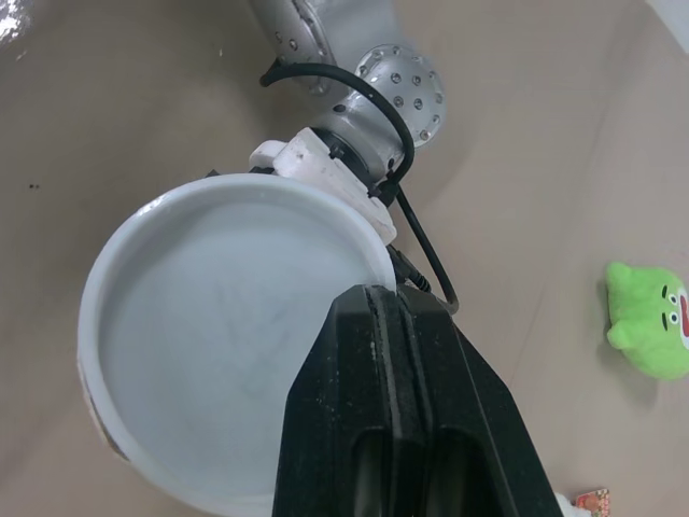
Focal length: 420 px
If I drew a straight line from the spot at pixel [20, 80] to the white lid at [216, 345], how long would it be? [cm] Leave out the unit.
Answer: 18.0
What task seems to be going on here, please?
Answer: A robot gripper seems to be handling a round white dish-like object, with another robot arm close by.
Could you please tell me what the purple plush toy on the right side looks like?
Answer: The plush toy on the right is actually green, with a cartoonish face and an open red mouth.
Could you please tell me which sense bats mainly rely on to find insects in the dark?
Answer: Most insect-eating bats rely on hearing, using the echoes of their own calls to find prey.
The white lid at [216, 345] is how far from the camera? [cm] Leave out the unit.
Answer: 10.4
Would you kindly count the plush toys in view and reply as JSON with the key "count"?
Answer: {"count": 1}
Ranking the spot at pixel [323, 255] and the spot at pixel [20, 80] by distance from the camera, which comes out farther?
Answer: spot at pixel [20, 80]
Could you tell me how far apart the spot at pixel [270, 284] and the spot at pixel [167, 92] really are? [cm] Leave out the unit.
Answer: 16.6
